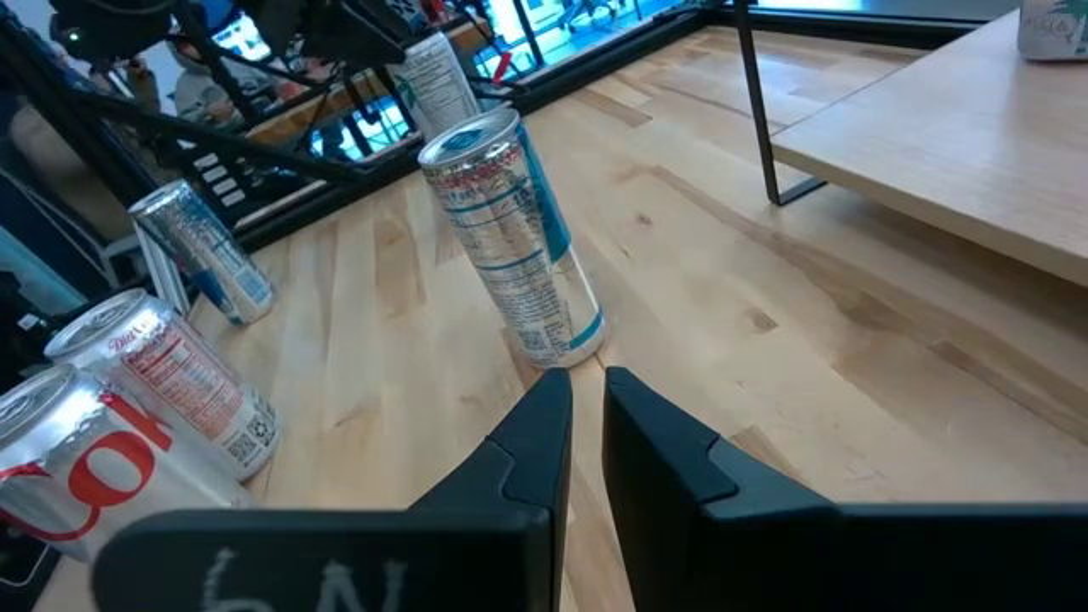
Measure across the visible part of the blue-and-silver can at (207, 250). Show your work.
Real size ≈ 5.2 cm
Opposite edges: (185, 272), (228, 231)
Size in the image = √((228 − 185)² + (272 − 231)²) = 59 px
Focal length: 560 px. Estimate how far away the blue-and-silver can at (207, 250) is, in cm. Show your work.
Distance = focal length × real size / size in the image = 560 × 5.2 / 59 = 49.4 cm
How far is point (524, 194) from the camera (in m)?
0.258
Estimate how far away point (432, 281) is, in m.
0.442
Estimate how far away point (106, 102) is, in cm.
65.2
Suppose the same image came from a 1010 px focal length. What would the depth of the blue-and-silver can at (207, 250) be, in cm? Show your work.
Distance = focal length × real size / size in the image = 1010 × 5.2 / 59 = 89.0 cm
